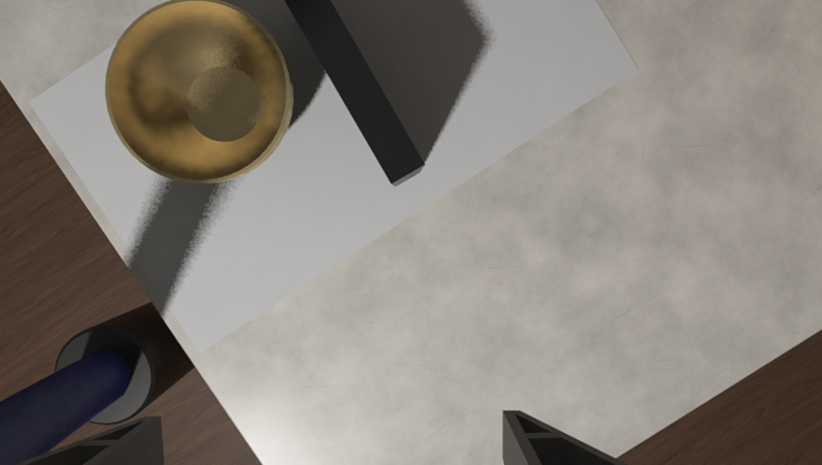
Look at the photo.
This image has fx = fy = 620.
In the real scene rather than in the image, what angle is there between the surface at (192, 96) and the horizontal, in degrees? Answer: 1
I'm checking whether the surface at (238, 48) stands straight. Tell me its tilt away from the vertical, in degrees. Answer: 43
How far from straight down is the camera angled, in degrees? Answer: 4
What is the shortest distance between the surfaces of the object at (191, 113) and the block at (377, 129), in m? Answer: 0.023
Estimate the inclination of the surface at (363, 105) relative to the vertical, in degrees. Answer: 90
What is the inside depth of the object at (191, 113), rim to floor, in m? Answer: 0.069
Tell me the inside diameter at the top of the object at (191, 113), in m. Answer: 0.138
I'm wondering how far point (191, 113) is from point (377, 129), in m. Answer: 0.229
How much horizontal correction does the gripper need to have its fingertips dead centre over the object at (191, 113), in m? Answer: 0.199
